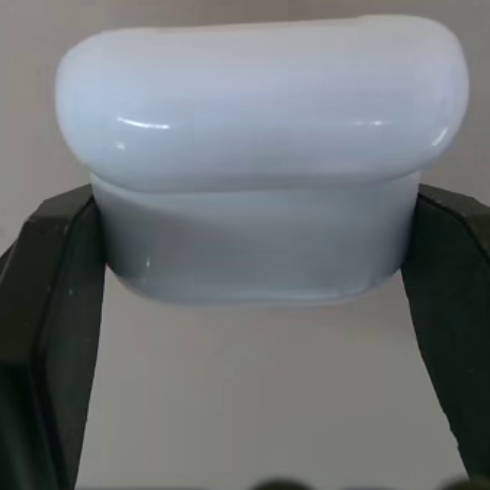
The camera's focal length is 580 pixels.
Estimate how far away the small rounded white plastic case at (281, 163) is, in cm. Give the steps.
Actual span ≈ 4.6 cm
Endpoints: (92, 174), (439, 155)
Span in the image = √((439 - 92)² + (174 - 155)²) = 348 px
Depth = focal length · actual span / span in the image = 580 · 4.6 / 348 = 7.7 cm
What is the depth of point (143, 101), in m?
0.071
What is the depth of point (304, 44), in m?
0.073
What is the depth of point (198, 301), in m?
0.091
